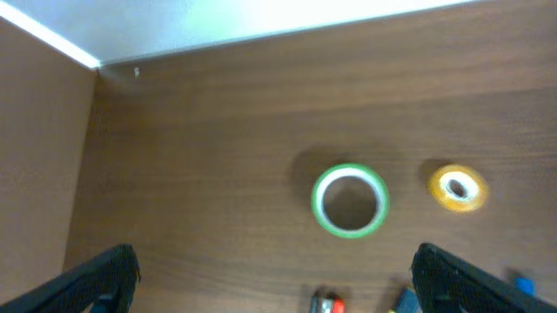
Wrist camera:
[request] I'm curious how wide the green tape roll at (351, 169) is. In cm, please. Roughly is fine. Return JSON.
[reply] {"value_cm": 9}
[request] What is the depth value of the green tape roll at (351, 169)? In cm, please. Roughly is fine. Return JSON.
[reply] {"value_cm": 36}
